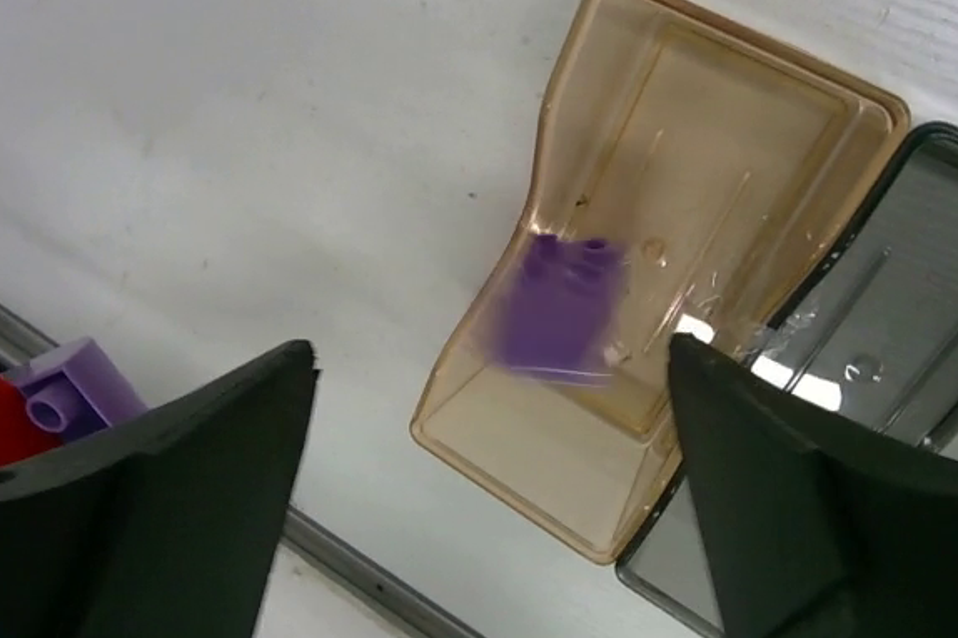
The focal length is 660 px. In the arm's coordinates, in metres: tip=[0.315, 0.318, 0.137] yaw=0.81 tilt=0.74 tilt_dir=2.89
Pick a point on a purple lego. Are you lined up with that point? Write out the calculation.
Purple lego: pixel (79, 394)
Going straight down, the gripper lands at: (609, 258)
Gap right in the picture ≈ -0.126 m
Gap up in the picture ≈ -0.026 m
Picture right, in the arm's axes = (cos(yaw), sin(yaw)) = (cos(0.81), sin(0.81)) = (0.689, 0.724)
Picture up, in the arm's axes = (-sin(yaw), cos(yaw)) = (-0.724, 0.689)
Move = gap right × picture right + gap up × picture up = -0.126 × (0.689, 0.724) + (-0.026) × (-0.724, 0.689) = (-0.068, -0.109) m
New position = tip + move = (0.315, 0.318) + (-0.068, -0.109) = (0.247, 0.209) m
Distance to move = √((-0.068)² + (-0.109)²) = 0.128 m
Lined up (within 0.02 m)? 0.128 ≥ 0.02, so no
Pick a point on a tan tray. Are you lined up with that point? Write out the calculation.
Tan tray: pixel (701, 144)
Going straight down, the gripper lands at: (609, 258)
Gap right in the picture ≈ 0.028 m
Gap up in the picture ≈ 0.039 m
Picture right, in the arm's axes = (cos(yaw), sin(yaw)) = (cos(0.81), sin(0.81)) = (0.689, 0.724)
Picture up, in the arm's axes = (-sin(yaw), cos(yaw)) = (-0.724, 0.689)
Move = gap right × picture right + gap up × picture up = 0.028 × (0.689, 0.724) + 0.039 × (-0.724, 0.689) = (-0.009, 0.047) m
New position = tip + move = (0.315, 0.318) + (-0.009, 0.047) = (0.306, 0.365) m
Distance to move = √((-0.009)² + 0.047²) = 0.048 m
Lined up (within 0.02 m)? 0.048 ≥ 0.02, so no
